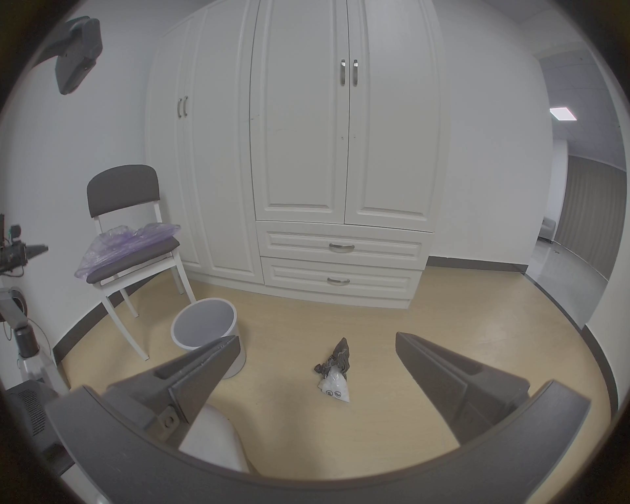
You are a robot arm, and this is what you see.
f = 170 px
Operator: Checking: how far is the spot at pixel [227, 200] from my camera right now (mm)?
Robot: I'd estimate 734mm.
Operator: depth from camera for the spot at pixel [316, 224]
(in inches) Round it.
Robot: Its depth is about 28in.
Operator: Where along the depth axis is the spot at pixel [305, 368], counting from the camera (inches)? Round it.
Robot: Close to 22in.
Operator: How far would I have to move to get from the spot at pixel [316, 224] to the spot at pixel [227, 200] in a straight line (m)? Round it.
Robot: roughly 0.44m
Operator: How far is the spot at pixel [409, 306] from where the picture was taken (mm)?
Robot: Maybe 860mm.
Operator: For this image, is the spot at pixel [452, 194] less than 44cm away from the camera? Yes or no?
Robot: no
